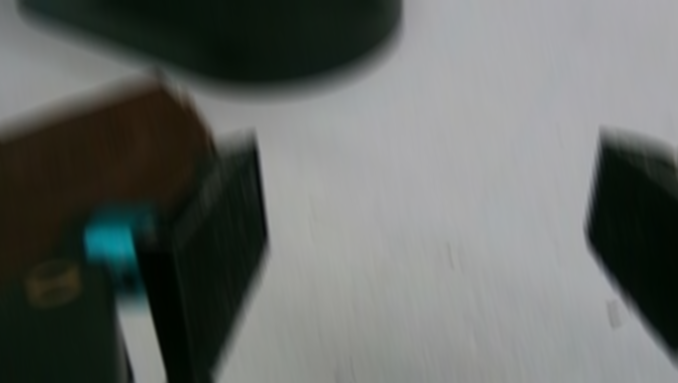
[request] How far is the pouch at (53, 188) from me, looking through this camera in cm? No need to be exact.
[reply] 20
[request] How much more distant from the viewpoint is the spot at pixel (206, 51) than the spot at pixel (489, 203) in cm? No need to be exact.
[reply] 5
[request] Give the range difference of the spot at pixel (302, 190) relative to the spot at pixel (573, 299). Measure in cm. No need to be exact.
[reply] 5
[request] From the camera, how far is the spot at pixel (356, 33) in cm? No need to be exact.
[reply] 26
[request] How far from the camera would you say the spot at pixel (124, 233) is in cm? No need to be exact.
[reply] 8
